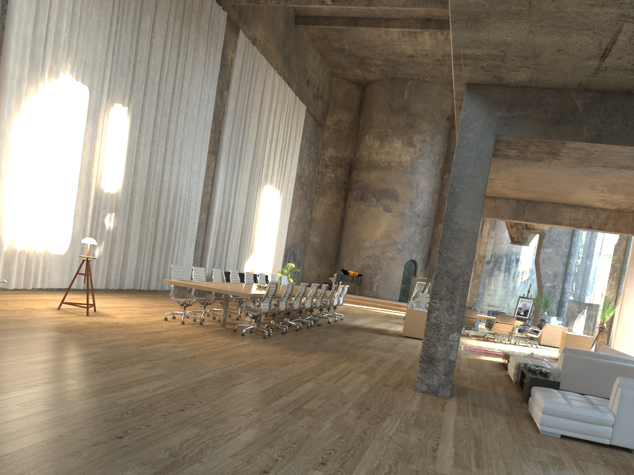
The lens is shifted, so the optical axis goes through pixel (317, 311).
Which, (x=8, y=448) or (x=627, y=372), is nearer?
(x=8, y=448)

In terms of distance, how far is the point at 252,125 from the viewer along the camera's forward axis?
65.0 ft

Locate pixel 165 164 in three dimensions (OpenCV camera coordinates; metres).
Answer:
(-4.13, -4.01, 14.86)

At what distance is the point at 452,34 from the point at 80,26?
8.95 m

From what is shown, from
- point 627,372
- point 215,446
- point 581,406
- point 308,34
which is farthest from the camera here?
point 308,34

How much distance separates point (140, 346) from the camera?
7.07 m

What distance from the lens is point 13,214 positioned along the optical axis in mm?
10336

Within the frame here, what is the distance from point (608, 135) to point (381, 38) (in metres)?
19.7

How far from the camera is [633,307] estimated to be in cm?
1317

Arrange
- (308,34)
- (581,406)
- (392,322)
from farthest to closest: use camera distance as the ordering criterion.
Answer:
(308,34), (392,322), (581,406)

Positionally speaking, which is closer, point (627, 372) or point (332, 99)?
point (627, 372)

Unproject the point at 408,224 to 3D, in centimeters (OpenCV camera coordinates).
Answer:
(470, -444, 2801)

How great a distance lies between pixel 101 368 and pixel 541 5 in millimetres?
5302

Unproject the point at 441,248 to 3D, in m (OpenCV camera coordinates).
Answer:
(1.54, -0.78, 6.77)

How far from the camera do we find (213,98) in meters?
16.9

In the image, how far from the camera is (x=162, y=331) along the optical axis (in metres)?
8.63

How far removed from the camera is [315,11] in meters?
21.9

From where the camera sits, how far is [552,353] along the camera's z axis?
15.5 m

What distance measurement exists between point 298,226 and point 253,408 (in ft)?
75.8

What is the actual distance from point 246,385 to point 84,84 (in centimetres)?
900

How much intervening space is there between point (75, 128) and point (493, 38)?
9199 mm

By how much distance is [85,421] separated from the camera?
3922mm

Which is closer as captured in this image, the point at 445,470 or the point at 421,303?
the point at 445,470
